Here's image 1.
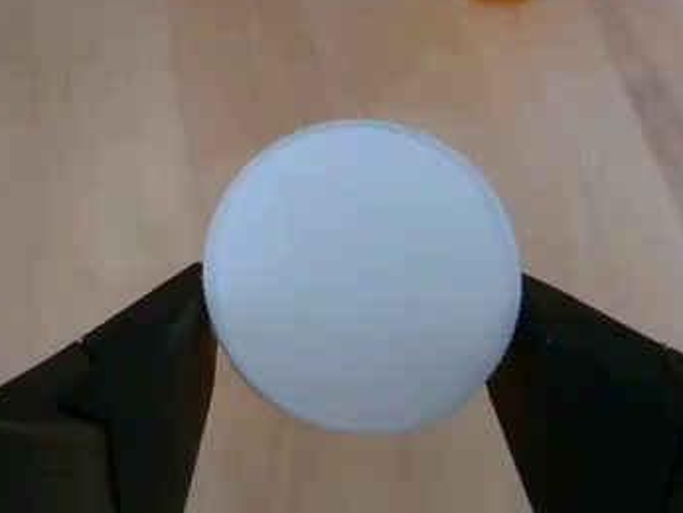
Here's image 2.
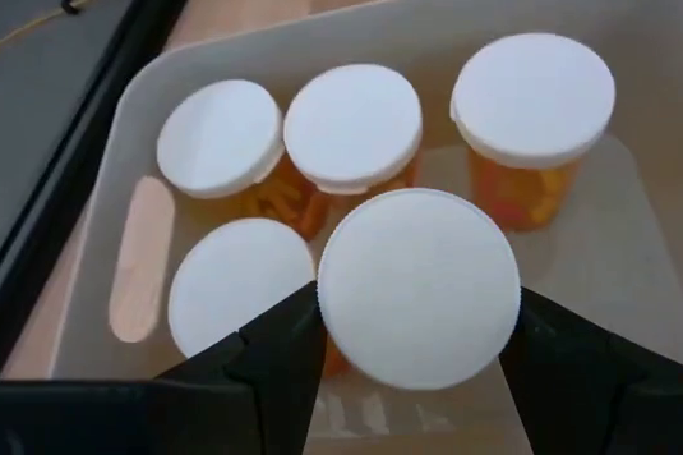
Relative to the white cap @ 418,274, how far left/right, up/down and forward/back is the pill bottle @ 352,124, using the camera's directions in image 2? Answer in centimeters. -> left by 1.7, up by 4.4, forward by 4.0
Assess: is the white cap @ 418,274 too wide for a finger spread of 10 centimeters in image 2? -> No
